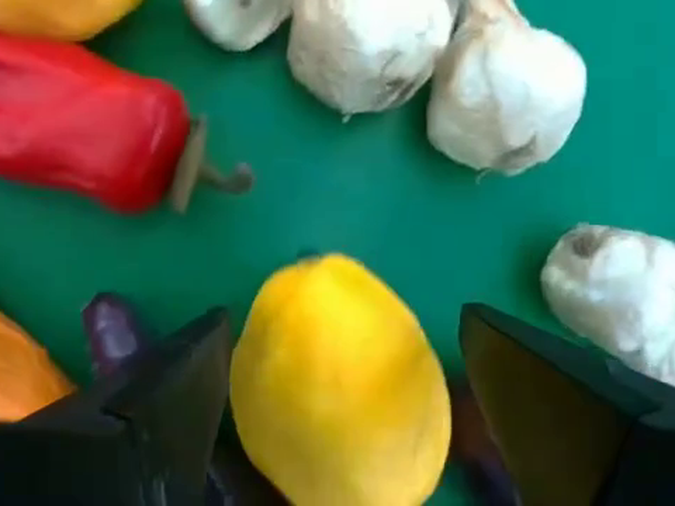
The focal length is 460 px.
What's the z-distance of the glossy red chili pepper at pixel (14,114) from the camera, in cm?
9.8 centimetres
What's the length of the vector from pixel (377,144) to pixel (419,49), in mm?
39 millimetres
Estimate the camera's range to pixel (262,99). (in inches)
5.8 inches
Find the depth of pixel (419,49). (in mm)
124 millimetres
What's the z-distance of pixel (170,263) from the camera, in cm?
13.7 centimetres
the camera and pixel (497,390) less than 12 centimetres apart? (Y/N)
Y
